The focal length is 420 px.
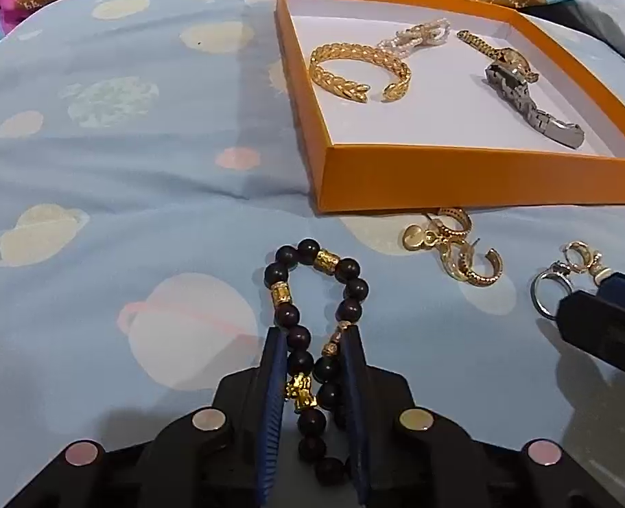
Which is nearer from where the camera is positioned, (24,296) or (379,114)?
(24,296)

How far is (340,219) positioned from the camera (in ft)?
0.529

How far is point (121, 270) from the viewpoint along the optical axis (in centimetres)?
13.8

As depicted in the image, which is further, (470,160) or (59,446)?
(470,160)

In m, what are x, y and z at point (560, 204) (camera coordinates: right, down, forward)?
(0.121, -0.022, 0.179)

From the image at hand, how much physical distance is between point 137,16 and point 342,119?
7.72 inches

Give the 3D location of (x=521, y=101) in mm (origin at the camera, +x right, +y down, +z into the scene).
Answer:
(128, -91, 224)

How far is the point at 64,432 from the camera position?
0.102m

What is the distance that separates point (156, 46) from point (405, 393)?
24.9 cm

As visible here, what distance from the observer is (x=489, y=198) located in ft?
0.545

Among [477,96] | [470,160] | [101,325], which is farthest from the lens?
[477,96]

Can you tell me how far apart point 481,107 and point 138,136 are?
19.1 cm

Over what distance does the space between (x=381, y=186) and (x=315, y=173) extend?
25 mm

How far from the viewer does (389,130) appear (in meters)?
0.197

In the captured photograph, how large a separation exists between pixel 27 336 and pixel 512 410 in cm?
16.2

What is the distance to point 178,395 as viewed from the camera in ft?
0.379

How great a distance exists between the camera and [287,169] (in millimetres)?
175

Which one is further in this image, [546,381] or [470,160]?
[470,160]

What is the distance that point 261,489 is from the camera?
68mm

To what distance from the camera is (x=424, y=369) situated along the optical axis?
128 millimetres

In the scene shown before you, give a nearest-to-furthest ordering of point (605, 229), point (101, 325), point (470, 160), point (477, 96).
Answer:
point (101, 325) < point (470, 160) < point (605, 229) < point (477, 96)

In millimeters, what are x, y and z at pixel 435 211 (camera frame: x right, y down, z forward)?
(51, -17, 168)

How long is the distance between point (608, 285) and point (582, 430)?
5.5 cm
